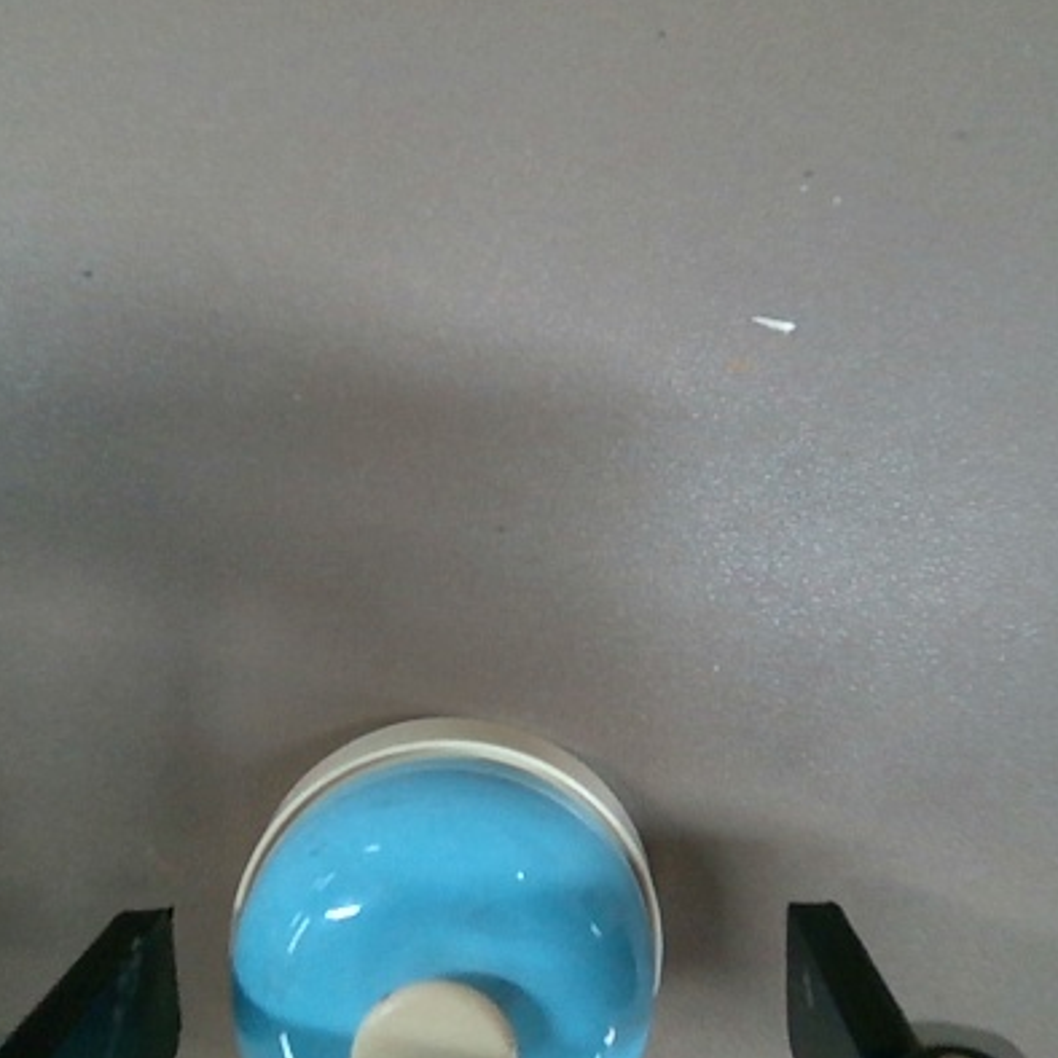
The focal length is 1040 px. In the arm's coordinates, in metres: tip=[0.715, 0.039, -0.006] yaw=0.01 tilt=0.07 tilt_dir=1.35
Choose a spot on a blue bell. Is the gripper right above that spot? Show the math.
Blue bell: pixel (449, 946)
Going straight down, the gripper lands at: (479, 924)
Offset right in the image: about -0.002 m
Offset up in the image: about 0.013 m (measured parallel to the ground, though from here the point appears below the landing spot)
Image right, in the arm's axes = (cos(yaw), sin(yaw)) = (cos(0.01), sin(0.01)) = (1.000, 0.010)
Image up, in the arm's axes = (-sin(yaw), cos(yaw)) = (-0.010, 1.000)
Move = offset right * image right + offset up * image up = -0.002 * (1.000, 0.010) + 0.013 * (-0.010, 1.000) = (-0.002, 0.013) m
Goal = tip + move = (0.715, 0.039) + (-0.002, 0.013) = (0.713, 0.052) m
Distance to move = sqrt((-0.002)^2 + 0.013^2) = 0.013 m
Lined up (within 0.02 m)? 0.013 < 0.02, so yes
